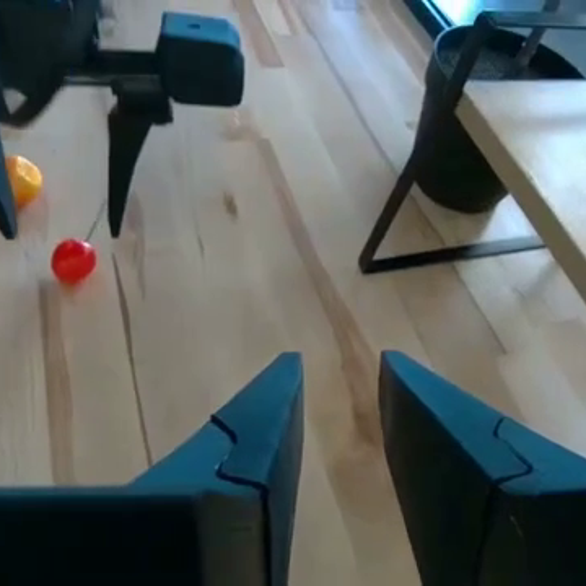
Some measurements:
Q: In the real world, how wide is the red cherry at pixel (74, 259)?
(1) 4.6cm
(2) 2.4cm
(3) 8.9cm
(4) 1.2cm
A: (2) 2.4cm
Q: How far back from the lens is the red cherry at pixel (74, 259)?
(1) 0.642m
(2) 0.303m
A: (2) 0.303m
